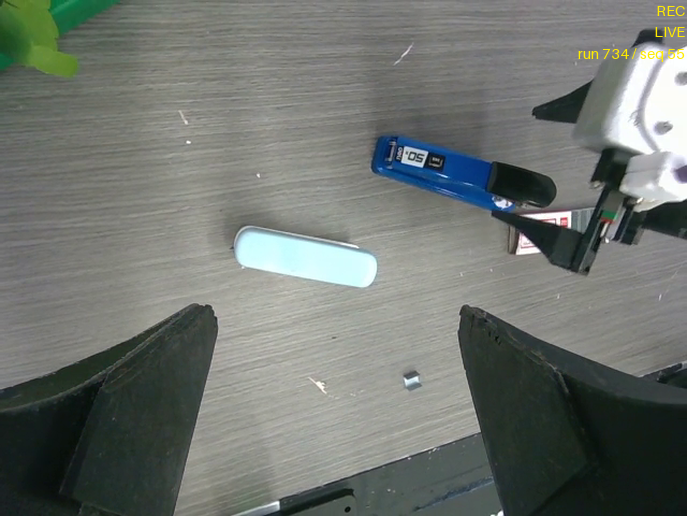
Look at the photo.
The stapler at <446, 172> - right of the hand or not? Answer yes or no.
Yes.
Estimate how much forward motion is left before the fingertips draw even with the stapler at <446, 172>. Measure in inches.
7.2 in.
